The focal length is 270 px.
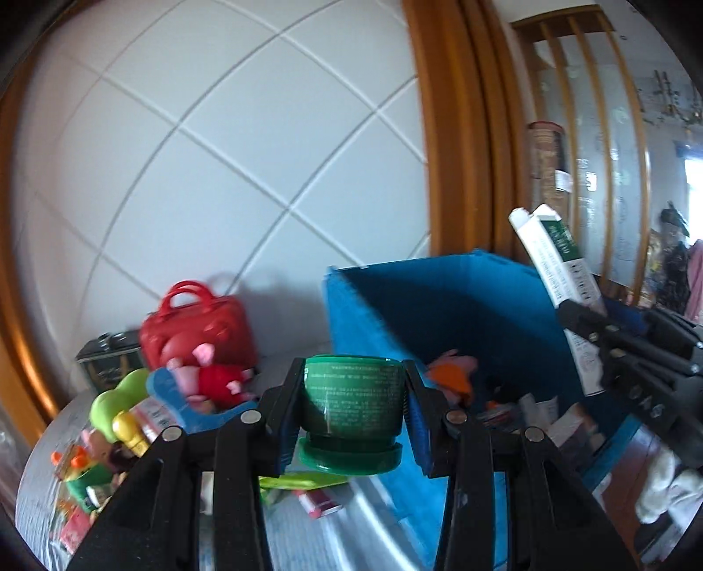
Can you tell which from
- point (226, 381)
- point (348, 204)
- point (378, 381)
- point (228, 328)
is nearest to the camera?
point (378, 381)

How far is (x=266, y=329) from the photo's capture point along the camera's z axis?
780mm

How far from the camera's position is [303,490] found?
343 mm

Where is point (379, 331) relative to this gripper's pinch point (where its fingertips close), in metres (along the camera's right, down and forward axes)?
(0.031, 0.001, 0.153)

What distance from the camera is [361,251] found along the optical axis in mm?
814

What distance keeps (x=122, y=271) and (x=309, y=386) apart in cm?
79.2

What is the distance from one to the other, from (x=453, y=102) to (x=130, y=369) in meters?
1.231

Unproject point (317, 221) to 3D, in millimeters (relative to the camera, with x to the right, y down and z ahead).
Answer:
(-93, -214, 736)

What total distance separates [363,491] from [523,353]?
427mm

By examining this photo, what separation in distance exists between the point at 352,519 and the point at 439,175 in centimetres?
85.4

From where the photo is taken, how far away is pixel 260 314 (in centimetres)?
76.0

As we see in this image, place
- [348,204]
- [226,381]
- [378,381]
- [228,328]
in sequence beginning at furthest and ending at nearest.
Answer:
[348,204] → [228,328] → [226,381] → [378,381]

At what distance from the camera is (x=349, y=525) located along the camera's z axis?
307 mm

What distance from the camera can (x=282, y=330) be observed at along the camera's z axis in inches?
31.43

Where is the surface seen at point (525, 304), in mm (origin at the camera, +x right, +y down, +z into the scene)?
(369, 13, 487)

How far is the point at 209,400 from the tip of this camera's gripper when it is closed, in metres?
0.466

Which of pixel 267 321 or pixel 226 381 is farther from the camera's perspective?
pixel 267 321

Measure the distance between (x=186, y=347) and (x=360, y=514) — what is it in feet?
1.621

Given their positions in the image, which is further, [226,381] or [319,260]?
[319,260]

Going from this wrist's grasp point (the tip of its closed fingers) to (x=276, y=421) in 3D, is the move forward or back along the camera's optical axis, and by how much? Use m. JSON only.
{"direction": "back", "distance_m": 0.057}

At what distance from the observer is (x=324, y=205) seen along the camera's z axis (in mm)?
730

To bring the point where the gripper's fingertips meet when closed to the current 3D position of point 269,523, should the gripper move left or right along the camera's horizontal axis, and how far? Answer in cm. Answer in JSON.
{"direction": "left", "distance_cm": 12.7}

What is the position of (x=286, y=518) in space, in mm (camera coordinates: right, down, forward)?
(-101, 351, 318)

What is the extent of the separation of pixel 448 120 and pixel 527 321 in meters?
0.627

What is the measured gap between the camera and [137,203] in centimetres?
53.2

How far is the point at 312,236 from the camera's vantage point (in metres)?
0.746

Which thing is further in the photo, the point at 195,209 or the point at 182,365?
the point at 195,209
